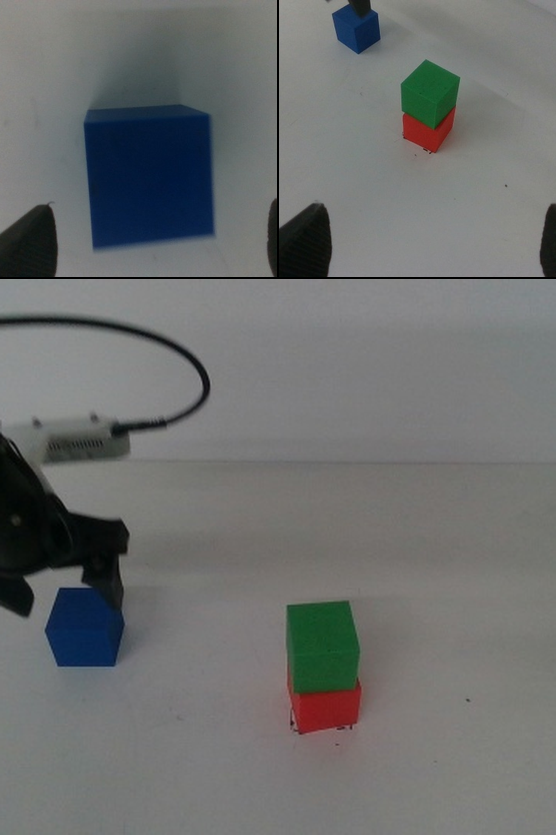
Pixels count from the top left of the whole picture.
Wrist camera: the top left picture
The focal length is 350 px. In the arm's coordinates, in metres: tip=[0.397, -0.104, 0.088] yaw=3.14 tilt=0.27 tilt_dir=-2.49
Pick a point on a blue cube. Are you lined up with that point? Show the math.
Blue cube: at (150, 177)
Going straight down, the gripper lands at: (148, 206)
Error right in the picture ~ 0.001 m
Error up in the picture ~ 0.012 m
Picture right, in the arm's axes = (cos(yaw), sin(yaw)) = (cos(3.14), sin(3.14)) = (-1.000, 0.002)
Picture up, in the arm's axes = (-sin(yaw), cos(yaw)) = (-0.002, -1.000)
Move = error right * picture right + error up * picture up = 0.001 * (-1.000, 0.002) + 0.012 * (-0.002, -1.000) = (-0.001, -0.012) m
Target = tip + move = (0.397, -0.104) + (-0.001, -0.012) = (0.396, -0.116) m
Length of the move = sqrt((-0.001)**2 + (-0.012)**2) = 0.012 m
Lined up (within 0.02 m)? 0.012 < 0.02, so yes
